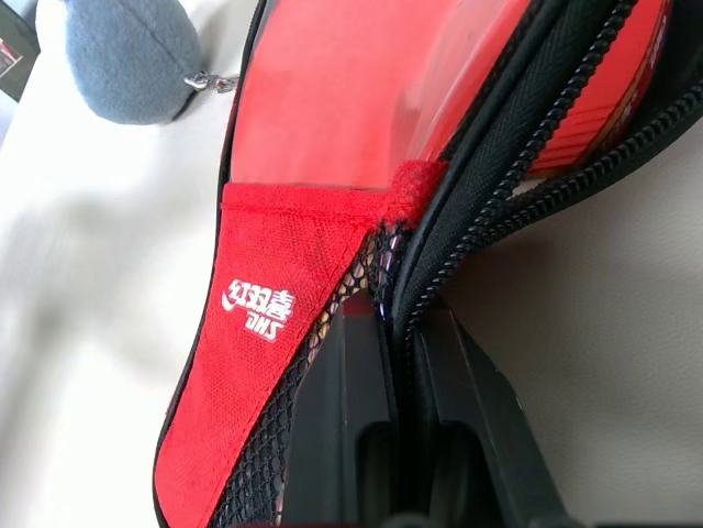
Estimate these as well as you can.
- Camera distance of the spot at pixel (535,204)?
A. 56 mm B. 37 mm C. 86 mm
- C
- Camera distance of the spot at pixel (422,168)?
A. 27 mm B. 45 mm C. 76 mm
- C
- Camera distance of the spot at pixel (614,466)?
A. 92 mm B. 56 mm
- A
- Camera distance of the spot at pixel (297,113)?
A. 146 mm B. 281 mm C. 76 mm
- A
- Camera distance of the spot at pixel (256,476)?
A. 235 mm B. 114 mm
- B
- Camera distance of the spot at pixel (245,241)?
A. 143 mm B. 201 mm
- A
